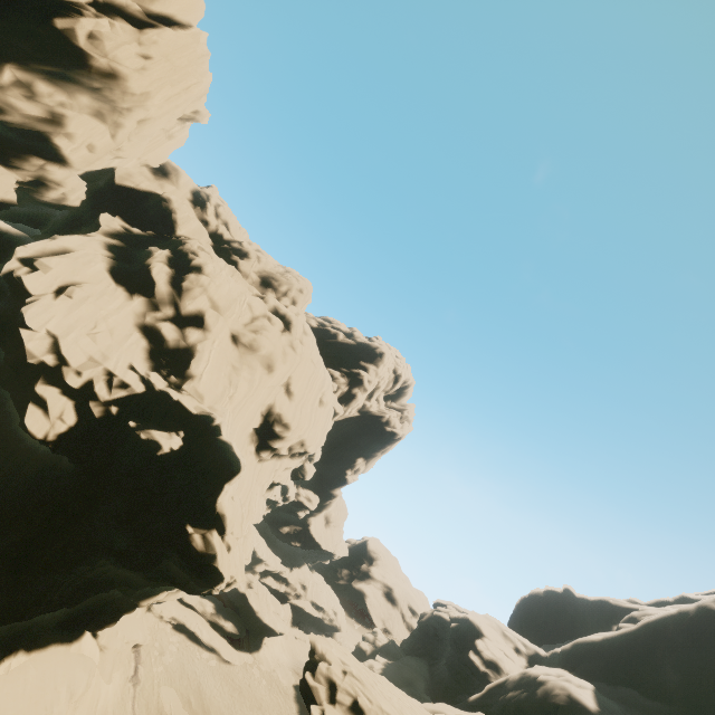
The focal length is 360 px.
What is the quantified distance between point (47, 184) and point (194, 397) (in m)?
23.2

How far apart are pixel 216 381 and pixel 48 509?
989cm

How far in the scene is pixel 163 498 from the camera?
55.4 ft

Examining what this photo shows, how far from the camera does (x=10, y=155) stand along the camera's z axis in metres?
25.6

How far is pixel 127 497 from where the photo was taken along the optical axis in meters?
17.0

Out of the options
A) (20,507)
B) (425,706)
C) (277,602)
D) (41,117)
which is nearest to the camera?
(20,507)

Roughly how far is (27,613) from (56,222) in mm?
35132

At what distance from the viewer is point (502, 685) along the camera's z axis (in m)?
37.6

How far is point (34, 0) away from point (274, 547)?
68.6m

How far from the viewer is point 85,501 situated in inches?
657

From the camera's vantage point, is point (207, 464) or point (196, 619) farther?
point (196, 619)

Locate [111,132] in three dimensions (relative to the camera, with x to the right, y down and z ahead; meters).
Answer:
(-18.90, -17.27, 27.42)

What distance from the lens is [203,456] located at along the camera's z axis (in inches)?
717

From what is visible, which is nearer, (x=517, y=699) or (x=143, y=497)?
(x=143, y=497)

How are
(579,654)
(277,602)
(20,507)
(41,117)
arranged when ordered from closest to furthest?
(20,507) < (41,117) < (579,654) < (277,602)

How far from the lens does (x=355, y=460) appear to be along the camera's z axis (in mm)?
63656

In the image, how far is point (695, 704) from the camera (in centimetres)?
3403

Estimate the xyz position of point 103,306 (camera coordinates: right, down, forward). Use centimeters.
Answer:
(-1550, -310, 2180)

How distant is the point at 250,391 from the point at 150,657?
3101cm

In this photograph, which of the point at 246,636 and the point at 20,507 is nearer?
the point at 20,507

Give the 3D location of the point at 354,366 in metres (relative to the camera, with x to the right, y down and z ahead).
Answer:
(-0.42, 1.44, 54.19)

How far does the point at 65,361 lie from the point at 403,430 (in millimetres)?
52776

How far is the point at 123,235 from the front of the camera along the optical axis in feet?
102
